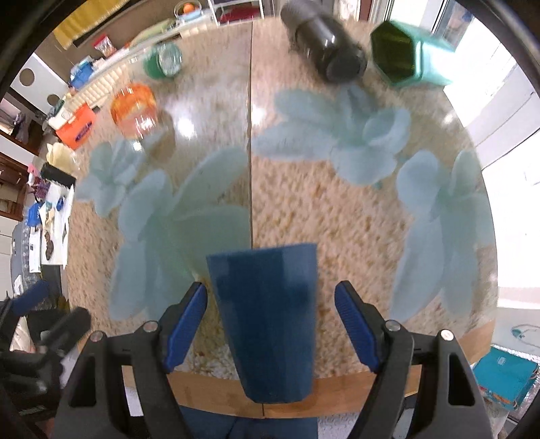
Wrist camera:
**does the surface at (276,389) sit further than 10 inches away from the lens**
no

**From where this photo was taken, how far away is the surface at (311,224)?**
approx. 172 millimetres

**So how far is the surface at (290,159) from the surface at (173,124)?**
approx. 153 millimetres

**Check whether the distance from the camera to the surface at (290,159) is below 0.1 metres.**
no

